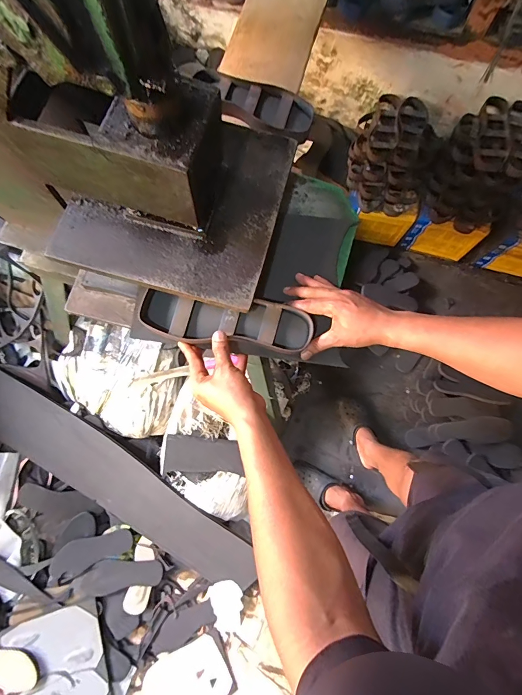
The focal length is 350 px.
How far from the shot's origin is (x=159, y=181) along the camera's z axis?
0.404 meters

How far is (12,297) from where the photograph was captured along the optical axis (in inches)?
39.85

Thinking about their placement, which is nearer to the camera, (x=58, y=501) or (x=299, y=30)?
(x=299, y=30)

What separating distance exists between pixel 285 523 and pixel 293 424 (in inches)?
37.48

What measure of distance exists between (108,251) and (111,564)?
39.96 inches

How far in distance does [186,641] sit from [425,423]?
105.1cm

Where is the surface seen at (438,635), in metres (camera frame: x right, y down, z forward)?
(0.137, 0.222, 0.267)

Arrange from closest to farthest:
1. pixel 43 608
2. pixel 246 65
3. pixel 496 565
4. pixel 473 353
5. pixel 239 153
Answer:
pixel 496 565 → pixel 473 353 → pixel 239 153 → pixel 246 65 → pixel 43 608

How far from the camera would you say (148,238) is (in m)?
0.502

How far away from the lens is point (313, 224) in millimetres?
594

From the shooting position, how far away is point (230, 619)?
1084 mm

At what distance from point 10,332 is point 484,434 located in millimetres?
1545

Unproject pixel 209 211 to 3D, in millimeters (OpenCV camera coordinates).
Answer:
(-76, -200, 509)

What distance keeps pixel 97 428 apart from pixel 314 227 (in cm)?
85.1

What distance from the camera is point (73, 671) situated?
38.55 inches

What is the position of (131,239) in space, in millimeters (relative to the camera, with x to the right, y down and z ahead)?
(-186, -156, 499)

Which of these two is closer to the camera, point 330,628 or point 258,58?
point 330,628

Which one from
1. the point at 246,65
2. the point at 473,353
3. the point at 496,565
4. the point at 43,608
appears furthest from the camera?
the point at 43,608

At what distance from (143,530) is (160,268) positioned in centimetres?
95.2

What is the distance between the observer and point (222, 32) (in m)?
1.027

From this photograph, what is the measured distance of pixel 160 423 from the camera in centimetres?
103.0

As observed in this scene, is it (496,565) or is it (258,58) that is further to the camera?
(258,58)

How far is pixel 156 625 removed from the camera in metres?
1.066
